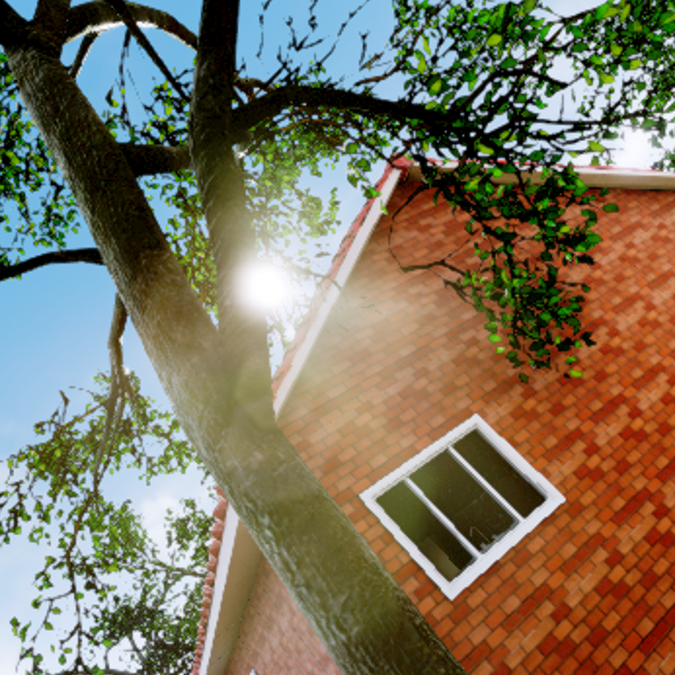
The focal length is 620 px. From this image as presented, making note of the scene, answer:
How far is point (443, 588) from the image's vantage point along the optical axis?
614 cm

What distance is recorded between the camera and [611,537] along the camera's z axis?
703 centimetres

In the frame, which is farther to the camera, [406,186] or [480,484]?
[406,186]

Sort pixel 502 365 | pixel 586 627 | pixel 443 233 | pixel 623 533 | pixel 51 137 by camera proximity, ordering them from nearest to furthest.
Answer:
pixel 51 137
pixel 586 627
pixel 623 533
pixel 502 365
pixel 443 233

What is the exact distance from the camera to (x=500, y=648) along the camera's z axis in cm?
588

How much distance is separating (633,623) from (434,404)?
10.2 ft

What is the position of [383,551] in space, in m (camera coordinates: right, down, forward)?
(0.46, 2.22, 6.29)

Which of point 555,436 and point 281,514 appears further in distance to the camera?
point 555,436

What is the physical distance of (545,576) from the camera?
6.52 metres

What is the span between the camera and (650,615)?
6494 millimetres

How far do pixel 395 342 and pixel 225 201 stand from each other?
446cm

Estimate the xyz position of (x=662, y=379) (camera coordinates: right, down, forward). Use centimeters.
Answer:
(436, 63, 894)

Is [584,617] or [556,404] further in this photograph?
[556,404]

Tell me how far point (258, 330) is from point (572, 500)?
490cm

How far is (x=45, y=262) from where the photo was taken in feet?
23.3

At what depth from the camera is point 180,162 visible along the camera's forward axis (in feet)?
18.3

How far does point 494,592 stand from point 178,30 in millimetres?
10001

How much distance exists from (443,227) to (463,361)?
274 centimetres

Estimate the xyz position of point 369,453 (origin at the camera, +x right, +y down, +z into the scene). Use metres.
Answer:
(0.35, 1.34, 7.06)

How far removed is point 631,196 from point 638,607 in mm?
7778

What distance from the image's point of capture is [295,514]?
354 cm

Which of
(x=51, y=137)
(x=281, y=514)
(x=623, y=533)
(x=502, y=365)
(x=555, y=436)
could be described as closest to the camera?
(x=281, y=514)

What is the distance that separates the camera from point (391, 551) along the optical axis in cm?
631
